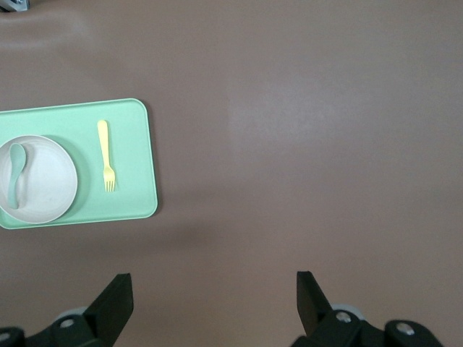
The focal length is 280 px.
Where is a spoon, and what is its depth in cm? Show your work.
Location: (17, 150)
Edge pixels: (15, 208), (18, 144)
Size in pixels = √((18 − 15)² + (208 − 144)²) = 64 px
True size ≈ 14.4 cm
Depth = focal length × true size ÷ size in pixels = 280 × 14.4 ÷ 64 = 63.0 cm
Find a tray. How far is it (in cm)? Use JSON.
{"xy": [69, 124], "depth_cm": 61.8}
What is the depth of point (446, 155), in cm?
59.9
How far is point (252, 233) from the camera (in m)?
0.628
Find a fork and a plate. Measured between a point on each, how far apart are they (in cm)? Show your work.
Fork: pixel (108, 173), depth ≈ 62.4 cm
Plate: pixel (47, 181), depth ≈ 62.7 cm
Difference across the image ≈ 14.3 cm
Depth difference = 62.7 − 62.4 = 0.3 cm
Straight-line distance = √(difference across the image² + depth difference²) = √(14.3² + 0.3²) = 14.3 cm
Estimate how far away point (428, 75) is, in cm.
58.4
